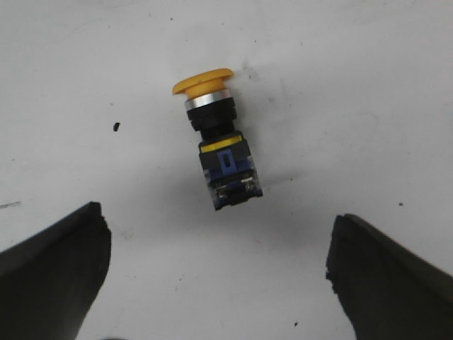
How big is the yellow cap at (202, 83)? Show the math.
True size ≈ 3.6 cm
Edge pixels: (173, 93), (233, 74)
Apparent size = sqrt((233 - 173)^2 + (93 - 74)^2) = 63 px
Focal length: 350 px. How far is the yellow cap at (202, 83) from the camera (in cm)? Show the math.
Distance from the camera = focal length * true size / apparent size = 350 * 3.6 / 63 = 20.0 cm
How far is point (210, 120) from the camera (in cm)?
19.2
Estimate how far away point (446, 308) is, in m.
0.064
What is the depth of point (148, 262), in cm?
22.7
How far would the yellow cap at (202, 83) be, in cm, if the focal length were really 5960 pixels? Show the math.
Distance from the camera = focal length * true size / apparent size = 5960 * 3.6 / 63 = 340.6 cm
